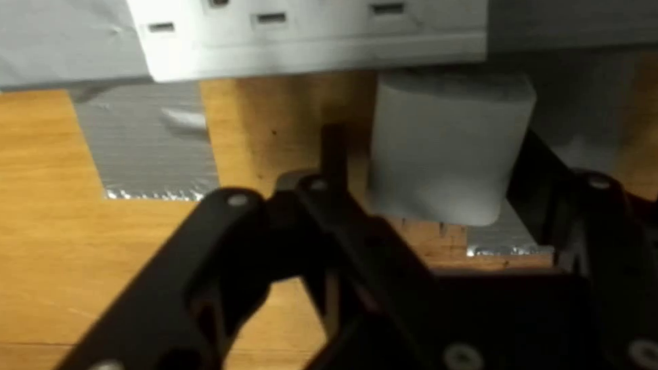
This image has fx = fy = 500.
Can you estimate how wide the charging adaptor at <454, 153> actually is (mm)? Roughly is fine.
Answer:
40
What distance separates the wooden bench at <9, 268> from the camera (mm)? Roughly is fine.
Answer:
225
Estimate the distance between the camera and the charging adaptor at <454, 153>. Report lengths in mm. Roughly is fine.
Answer:
137
